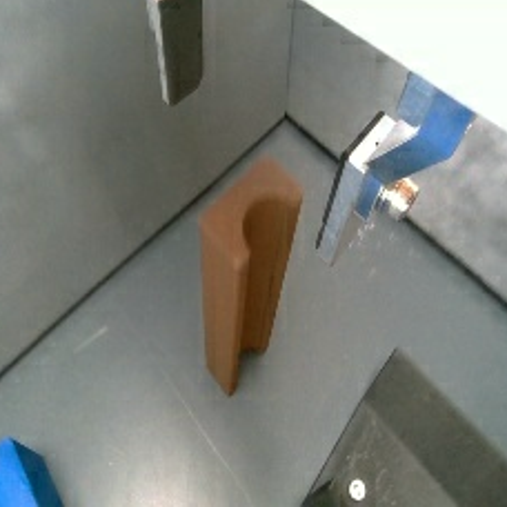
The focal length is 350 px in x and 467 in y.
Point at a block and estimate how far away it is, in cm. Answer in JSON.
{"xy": [232, 314], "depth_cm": 18.7}
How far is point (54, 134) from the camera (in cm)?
28.5
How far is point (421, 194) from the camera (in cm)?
34.3
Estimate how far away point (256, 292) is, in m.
0.235
